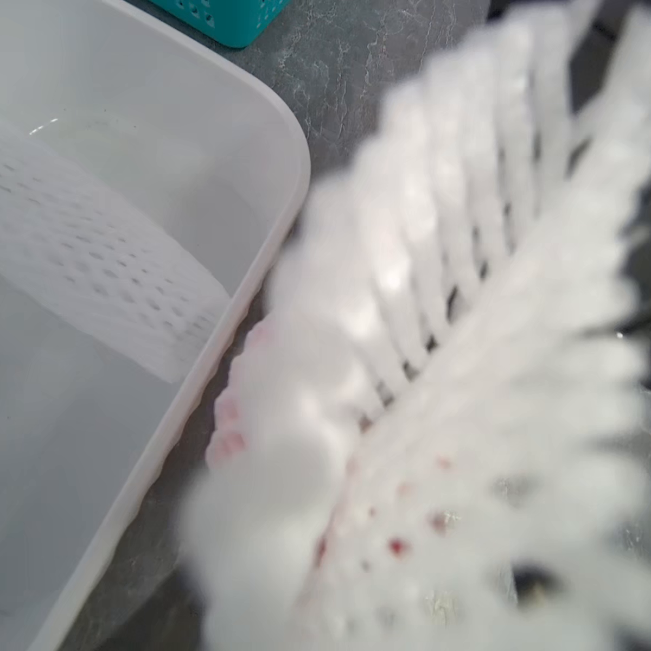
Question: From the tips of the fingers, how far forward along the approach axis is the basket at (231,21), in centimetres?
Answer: 22.6 centimetres more.

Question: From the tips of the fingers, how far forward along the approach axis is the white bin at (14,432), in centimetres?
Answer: 5.6 centimetres more.

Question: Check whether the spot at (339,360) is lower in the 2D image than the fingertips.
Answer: No.

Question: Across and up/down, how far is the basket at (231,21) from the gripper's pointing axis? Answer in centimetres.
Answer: Shift 9.1 centimetres left and 14.2 centimetres up.

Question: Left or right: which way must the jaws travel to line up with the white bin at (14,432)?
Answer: The white bin at (14,432)? left.

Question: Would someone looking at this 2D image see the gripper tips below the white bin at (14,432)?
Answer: Yes.

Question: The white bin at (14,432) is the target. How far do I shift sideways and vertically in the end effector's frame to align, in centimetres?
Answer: Go 15.3 centimetres left and 2.1 centimetres down.

